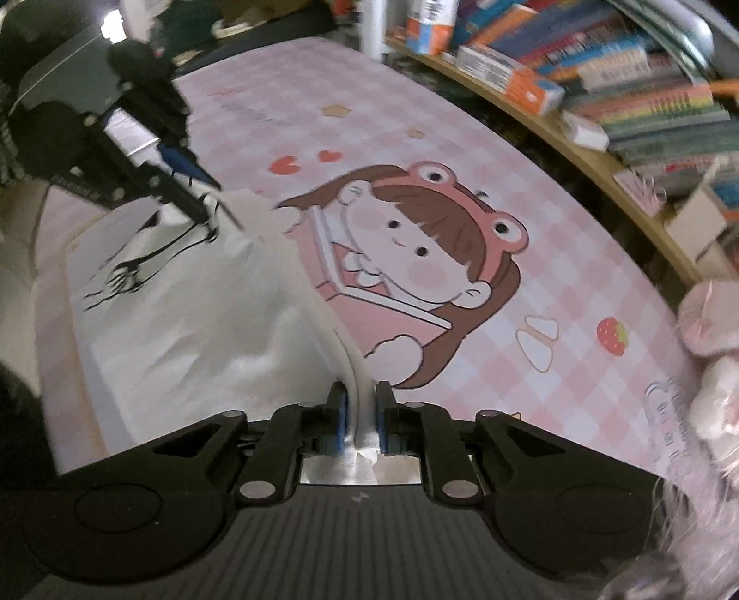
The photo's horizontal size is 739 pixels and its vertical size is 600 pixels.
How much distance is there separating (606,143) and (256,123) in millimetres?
439

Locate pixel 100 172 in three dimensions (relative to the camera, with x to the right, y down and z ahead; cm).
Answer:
(-14.4, -7.5, 14.2)

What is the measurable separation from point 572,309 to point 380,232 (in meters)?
0.182

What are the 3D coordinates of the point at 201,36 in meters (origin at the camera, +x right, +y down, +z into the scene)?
(-0.338, -0.588, 0.515)

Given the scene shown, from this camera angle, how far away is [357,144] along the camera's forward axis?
0.350 meters

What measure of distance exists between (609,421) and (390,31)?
2.075 feet

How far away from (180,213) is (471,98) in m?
0.513

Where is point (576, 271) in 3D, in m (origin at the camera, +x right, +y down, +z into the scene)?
(0.207, -0.034, 0.277)

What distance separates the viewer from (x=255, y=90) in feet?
1.389

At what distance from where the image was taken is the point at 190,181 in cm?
20.3

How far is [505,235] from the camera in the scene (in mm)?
293

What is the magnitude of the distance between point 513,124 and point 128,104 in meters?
0.552

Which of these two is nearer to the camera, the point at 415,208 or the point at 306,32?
the point at 415,208

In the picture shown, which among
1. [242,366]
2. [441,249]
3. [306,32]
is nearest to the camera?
[242,366]

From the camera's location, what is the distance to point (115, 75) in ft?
0.465

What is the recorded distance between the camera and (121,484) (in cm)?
4.8

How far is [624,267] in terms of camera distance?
283mm

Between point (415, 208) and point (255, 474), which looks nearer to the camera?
point (255, 474)

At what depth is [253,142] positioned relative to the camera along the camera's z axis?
353mm

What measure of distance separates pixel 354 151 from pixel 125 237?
0.258 metres

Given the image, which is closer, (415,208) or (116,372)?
(116,372)

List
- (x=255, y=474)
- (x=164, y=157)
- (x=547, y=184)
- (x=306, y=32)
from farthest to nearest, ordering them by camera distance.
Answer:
(x=306, y=32) → (x=547, y=184) → (x=164, y=157) → (x=255, y=474)

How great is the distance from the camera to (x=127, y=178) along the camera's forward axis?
0.517 ft
